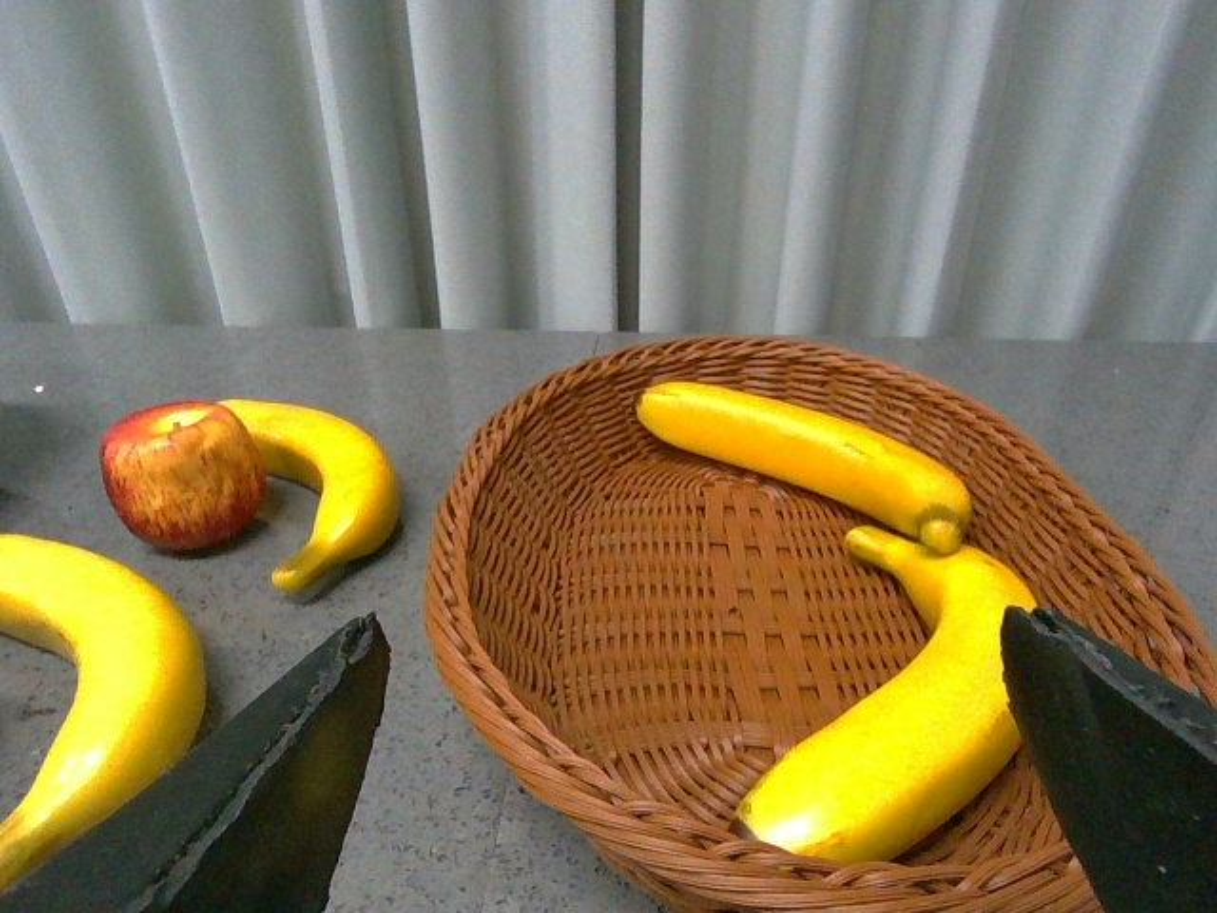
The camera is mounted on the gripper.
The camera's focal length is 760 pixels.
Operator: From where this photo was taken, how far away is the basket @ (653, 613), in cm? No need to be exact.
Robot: ~33 cm
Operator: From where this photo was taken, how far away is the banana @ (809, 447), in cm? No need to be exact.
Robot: ~38 cm
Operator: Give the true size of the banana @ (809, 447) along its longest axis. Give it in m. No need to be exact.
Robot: ~0.17 m
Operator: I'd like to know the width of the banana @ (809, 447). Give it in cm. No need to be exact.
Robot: ~4 cm
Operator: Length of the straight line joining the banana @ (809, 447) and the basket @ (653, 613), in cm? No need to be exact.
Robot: ~12 cm
